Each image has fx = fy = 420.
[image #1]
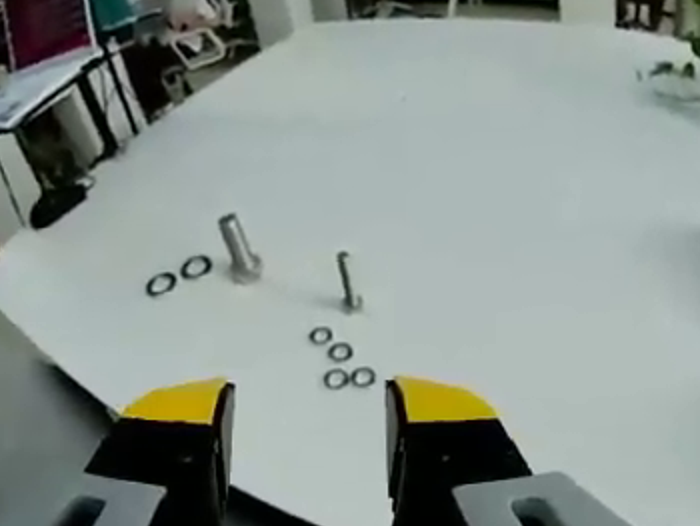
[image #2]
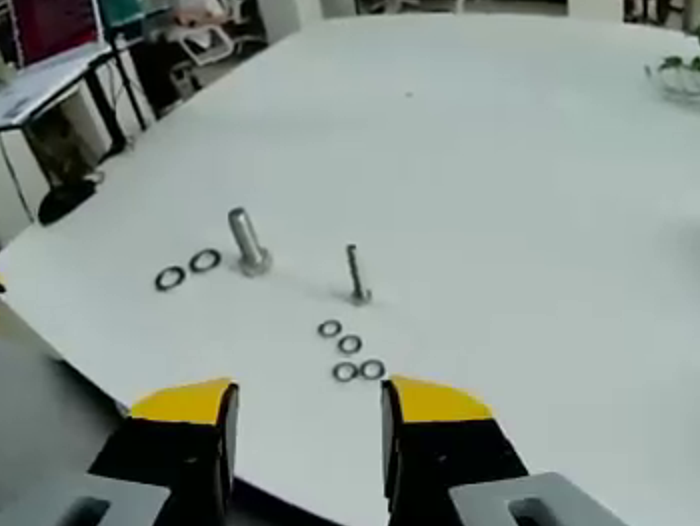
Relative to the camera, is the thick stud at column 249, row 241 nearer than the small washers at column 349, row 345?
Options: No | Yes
No

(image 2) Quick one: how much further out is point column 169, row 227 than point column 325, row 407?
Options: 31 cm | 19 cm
19 cm

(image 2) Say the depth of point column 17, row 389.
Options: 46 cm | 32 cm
32 cm

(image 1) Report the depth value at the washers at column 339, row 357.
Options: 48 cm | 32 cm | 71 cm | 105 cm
32 cm

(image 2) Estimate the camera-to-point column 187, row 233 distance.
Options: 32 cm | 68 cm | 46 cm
46 cm

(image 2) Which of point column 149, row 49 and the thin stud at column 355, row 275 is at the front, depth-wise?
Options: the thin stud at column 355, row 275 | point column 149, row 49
the thin stud at column 355, row 275

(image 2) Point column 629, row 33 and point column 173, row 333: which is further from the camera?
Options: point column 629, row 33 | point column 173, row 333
point column 629, row 33

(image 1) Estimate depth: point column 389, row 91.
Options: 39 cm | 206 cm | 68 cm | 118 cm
68 cm

